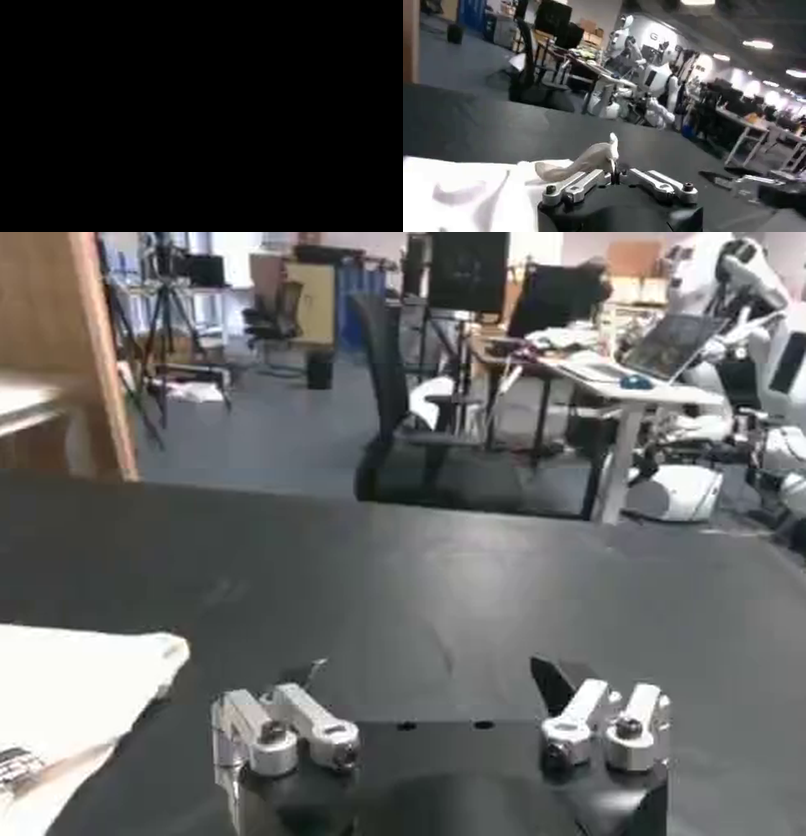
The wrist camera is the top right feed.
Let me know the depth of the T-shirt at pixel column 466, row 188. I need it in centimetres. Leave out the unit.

26.5

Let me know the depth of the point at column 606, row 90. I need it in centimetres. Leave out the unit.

188.2

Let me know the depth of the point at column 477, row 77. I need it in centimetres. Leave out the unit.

290.9

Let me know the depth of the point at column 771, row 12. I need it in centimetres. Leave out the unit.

454.6

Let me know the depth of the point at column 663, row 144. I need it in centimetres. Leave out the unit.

68.0

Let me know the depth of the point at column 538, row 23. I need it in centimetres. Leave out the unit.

224.1

